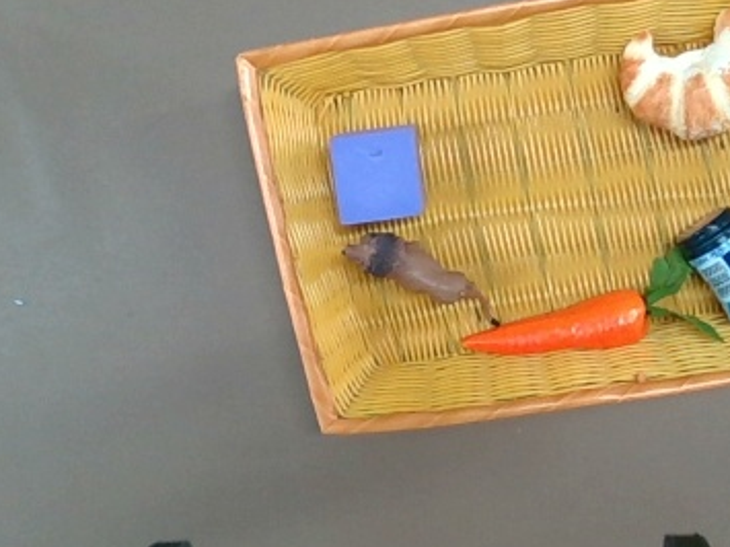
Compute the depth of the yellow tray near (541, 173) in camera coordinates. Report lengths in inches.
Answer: Roughly 24 in
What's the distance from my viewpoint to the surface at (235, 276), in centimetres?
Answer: Roughly 67 cm
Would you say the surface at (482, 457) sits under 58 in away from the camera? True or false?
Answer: True
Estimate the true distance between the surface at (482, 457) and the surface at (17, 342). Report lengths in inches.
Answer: Roughly 16 in
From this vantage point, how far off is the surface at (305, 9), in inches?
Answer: Roughly 25 in
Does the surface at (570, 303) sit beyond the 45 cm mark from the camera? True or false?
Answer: True
